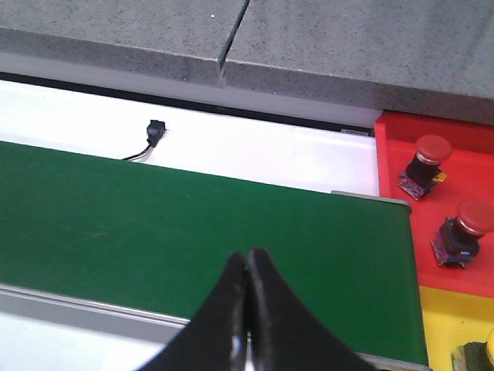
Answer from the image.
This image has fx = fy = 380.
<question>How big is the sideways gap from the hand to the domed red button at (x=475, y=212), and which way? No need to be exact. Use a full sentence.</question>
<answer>I need to move sideways to line up with the domed red button at (x=475, y=212), and the move is 8 in to the right.</answer>
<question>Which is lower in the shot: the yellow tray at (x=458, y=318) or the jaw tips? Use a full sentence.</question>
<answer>The yellow tray at (x=458, y=318) is lower in the shot.</answer>
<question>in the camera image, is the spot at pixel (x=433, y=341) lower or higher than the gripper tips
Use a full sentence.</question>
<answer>The spot at pixel (x=433, y=341) is lower in the camera image.</answer>
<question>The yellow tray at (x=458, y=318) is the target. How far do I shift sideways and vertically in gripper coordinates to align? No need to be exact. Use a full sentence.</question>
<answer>In the gripper frame, pointing the fingers straight at the yellow tray at (x=458, y=318) calls for a shift of 8 in to the right and 7 in down.</answer>
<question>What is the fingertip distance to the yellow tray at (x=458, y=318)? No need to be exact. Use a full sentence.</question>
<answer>The gap from the gripper tips to the yellow tray at (x=458, y=318) is around 14 in.</answer>
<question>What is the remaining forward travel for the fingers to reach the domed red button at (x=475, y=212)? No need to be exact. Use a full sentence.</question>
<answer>The gripper's remaining advance to be level with the domed red button at (x=475, y=212) is 9 in.</answer>
